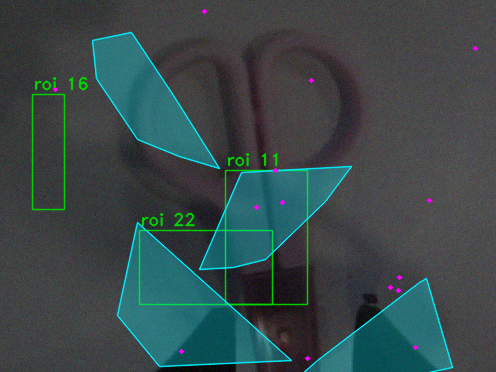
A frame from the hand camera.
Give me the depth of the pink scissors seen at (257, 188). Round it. 5 in
